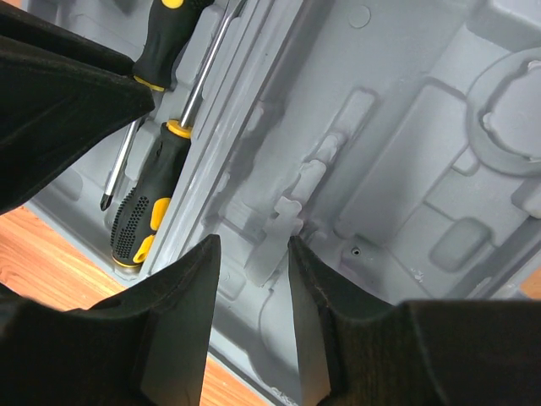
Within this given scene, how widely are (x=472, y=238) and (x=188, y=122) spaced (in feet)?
0.423

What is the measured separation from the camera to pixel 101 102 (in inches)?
5.02

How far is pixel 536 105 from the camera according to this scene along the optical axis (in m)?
0.109

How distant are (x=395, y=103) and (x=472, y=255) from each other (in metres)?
0.067

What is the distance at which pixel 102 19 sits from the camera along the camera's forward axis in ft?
0.546

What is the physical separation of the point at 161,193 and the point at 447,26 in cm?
13.7

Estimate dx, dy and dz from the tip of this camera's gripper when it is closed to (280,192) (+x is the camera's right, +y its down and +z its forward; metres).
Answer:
(0.012, -0.023, 0.004)

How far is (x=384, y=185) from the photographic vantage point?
0.130m

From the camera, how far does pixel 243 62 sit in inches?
5.16

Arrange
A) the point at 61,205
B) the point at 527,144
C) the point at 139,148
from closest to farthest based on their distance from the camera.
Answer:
the point at 527,144
the point at 139,148
the point at 61,205

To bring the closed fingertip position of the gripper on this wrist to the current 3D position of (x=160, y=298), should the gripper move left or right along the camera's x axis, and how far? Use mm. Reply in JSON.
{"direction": "left", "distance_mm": 20}

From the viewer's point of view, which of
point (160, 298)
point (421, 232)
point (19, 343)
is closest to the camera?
point (19, 343)

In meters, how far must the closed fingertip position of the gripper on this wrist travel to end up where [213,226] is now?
0.031

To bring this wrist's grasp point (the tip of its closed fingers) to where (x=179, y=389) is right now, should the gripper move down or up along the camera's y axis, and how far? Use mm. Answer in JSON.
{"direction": "down", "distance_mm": 28}

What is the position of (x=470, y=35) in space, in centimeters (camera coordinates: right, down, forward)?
(7.2, -5.9, 11.5)

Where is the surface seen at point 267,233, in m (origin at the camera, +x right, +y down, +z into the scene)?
(0.000, 0.015, 0.150)

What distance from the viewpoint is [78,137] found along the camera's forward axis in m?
0.131

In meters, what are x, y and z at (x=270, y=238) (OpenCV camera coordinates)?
(0.001, 0.017, 0.150)

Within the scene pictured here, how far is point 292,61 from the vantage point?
139 millimetres

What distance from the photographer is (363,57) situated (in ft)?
0.427

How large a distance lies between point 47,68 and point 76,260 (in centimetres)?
16.3

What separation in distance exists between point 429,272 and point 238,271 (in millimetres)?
92

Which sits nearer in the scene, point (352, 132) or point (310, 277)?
point (310, 277)

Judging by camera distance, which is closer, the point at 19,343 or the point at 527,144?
the point at 19,343

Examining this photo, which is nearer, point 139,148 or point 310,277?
point 310,277

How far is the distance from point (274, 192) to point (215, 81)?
5.5cm

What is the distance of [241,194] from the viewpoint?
162 millimetres
